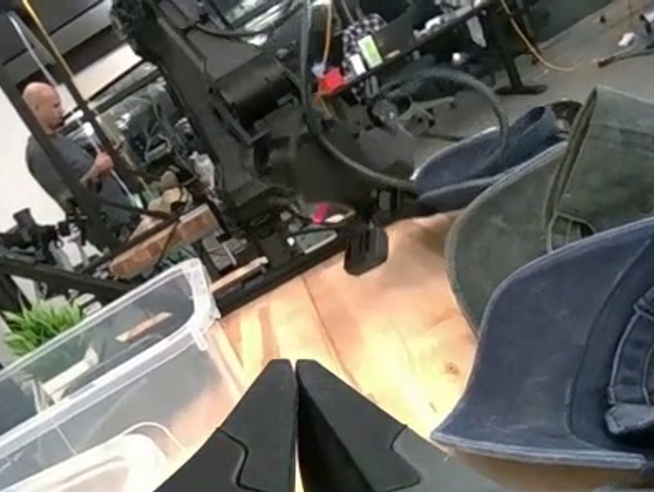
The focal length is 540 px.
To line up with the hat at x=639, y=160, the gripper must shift right.
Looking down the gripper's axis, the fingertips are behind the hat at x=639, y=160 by 32.1 cm.
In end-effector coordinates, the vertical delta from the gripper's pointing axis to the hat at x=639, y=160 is 1.1 cm up.
